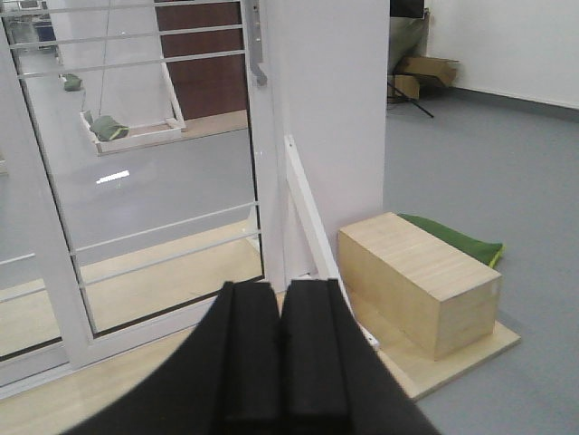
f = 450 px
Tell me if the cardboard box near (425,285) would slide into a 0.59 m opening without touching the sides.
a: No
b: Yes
b: Yes
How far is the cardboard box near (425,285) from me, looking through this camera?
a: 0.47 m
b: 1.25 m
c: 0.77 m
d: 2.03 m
b: 1.25 m
